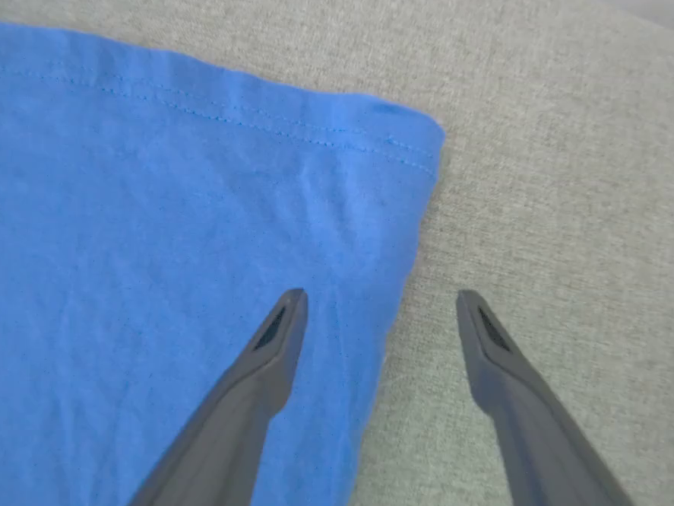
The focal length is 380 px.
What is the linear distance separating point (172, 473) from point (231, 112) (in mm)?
171

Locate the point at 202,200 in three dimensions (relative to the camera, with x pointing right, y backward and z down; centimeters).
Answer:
(-6.1, -18.3, -2.4)

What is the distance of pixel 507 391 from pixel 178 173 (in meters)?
0.169

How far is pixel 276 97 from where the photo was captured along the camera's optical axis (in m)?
0.190

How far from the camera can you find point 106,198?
189mm

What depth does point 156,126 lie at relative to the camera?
0.194 meters

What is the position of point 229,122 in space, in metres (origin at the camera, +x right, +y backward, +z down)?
(-0.050, -0.192, -0.062)

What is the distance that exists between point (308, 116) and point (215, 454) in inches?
6.38

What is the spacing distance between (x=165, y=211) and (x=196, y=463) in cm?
14.5

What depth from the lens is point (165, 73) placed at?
0.193 metres

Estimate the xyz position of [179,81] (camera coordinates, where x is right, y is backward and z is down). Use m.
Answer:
(-0.073, -0.192, -0.081)

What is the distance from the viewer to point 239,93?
0.192 meters

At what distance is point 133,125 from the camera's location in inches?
7.69

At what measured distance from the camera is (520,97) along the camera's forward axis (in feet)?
0.525

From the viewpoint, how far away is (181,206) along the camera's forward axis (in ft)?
0.599

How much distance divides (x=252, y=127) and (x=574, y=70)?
152mm

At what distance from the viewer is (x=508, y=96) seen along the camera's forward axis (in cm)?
16.1
